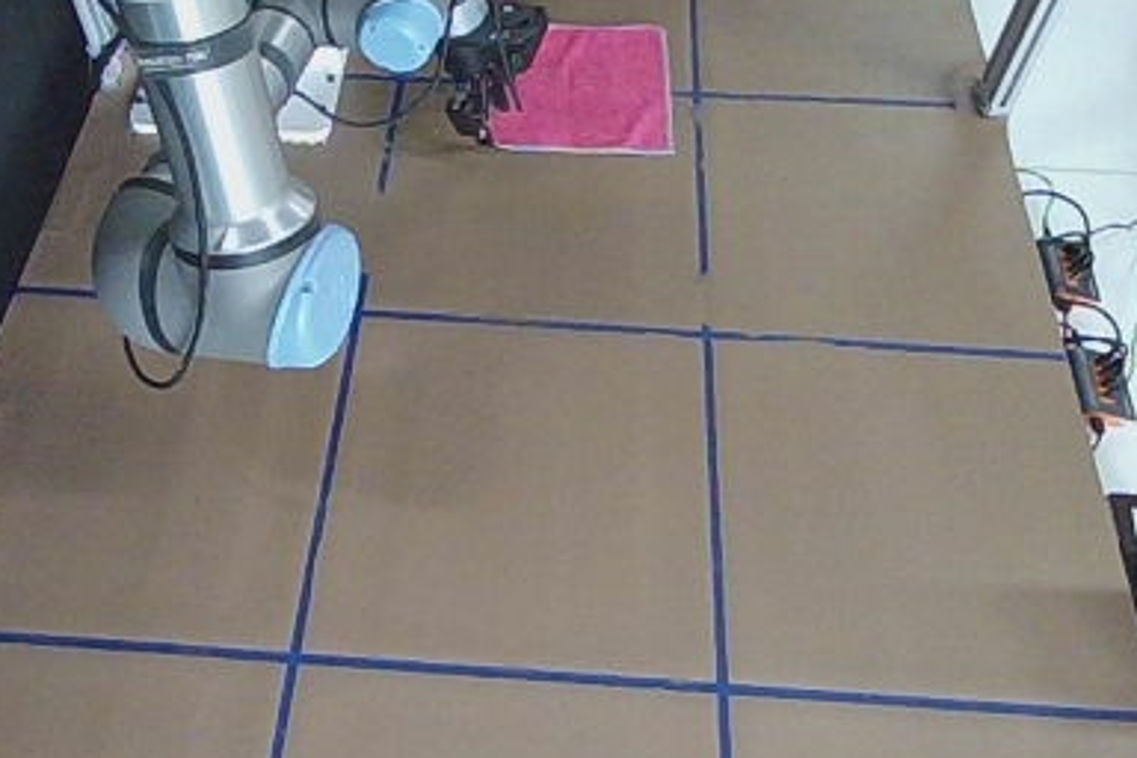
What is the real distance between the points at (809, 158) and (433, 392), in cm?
58.9
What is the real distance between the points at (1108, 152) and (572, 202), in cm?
80.7
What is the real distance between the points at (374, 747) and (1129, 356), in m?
0.98
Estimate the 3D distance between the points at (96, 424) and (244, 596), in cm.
26.8
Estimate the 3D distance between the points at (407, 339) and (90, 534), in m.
0.39
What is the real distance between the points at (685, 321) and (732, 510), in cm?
24.2
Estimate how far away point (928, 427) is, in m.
1.16
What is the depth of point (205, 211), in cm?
80.7
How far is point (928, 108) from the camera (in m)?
1.45
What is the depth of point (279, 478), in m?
1.13
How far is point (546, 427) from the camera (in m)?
1.17
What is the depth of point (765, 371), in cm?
121.1
